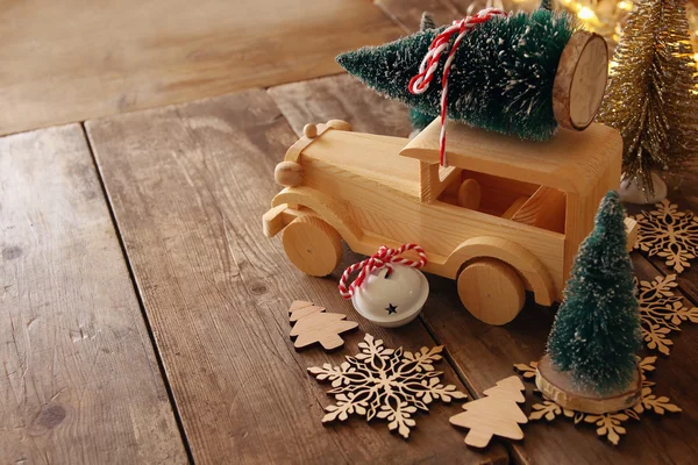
How wide does the hand have to open to take the white jingle bell at pixel x=391, y=295?
A: 20 millimeters B: 41 millimeters C: 5 millimeters D: 10 millimeters
Answer: B
Quick question, how long is the small wooden snowflake at pixel x=605, y=420?
A: 28 millimeters B: 115 millimeters C: 71 millimeters D: 44 millimeters
Answer: C
Does the wooden toy car at pixel x=448, y=207 stretch wider than 40 millimeters?
A: No B: Yes
Answer: B
